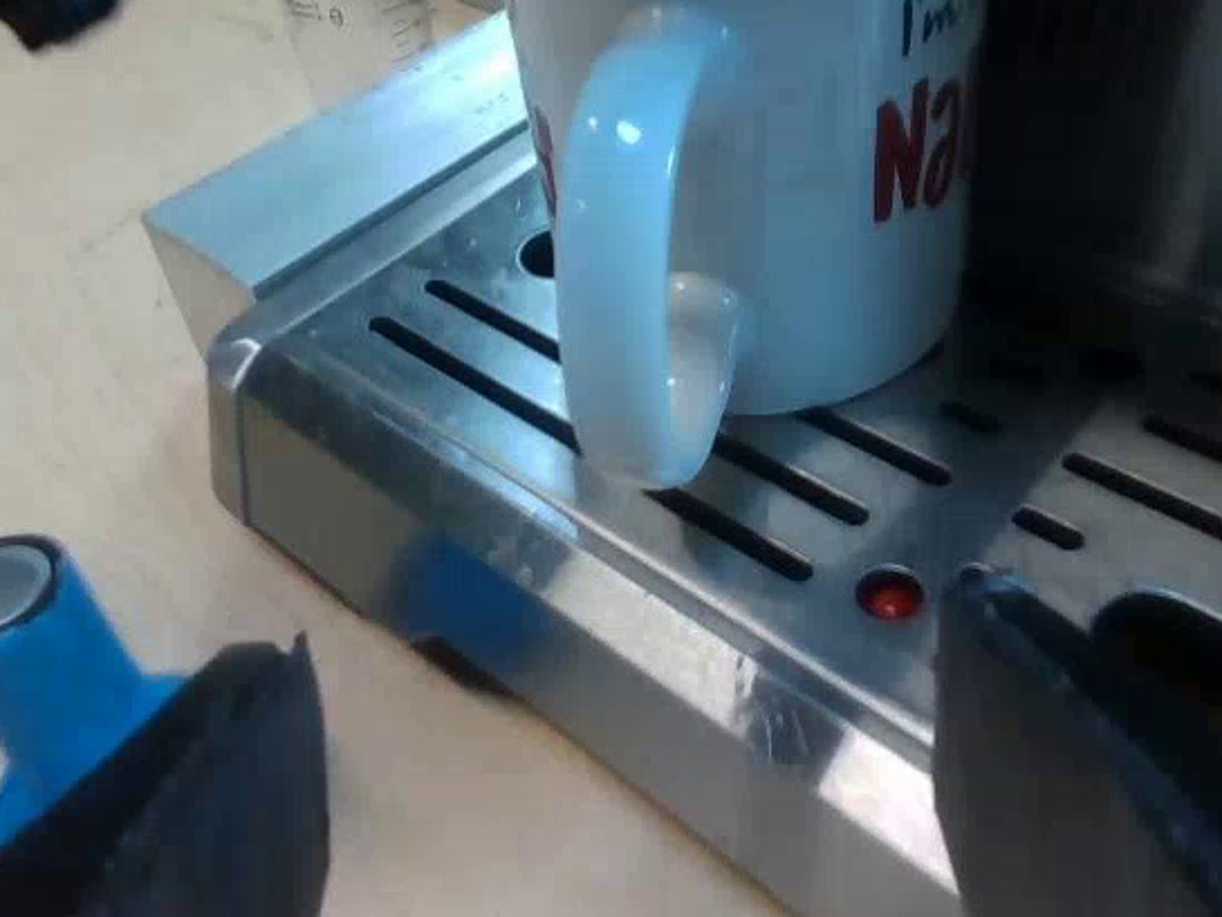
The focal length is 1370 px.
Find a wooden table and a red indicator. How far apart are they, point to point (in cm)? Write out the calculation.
Wooden table: pixel (30, 357), depth ≈ 39.1 cm
Red indicator: pixel (891, 597), depth ≈ 21.9 cm
Offset in the image plane ≈ 21.4 cm
Depth offset = 39.1 − 21.9 = 17.2 cm
Total distance = √(offset in the image plane² + depth offset²) = √(21.4² + 17.2²) = 27.5 cm
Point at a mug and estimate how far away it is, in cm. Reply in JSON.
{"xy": [815, 110], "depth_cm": 21.0}
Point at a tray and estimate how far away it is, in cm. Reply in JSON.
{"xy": [433, 492], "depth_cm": 25.3}
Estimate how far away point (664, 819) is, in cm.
25.7
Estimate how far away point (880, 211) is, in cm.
22.8
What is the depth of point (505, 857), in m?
0.255
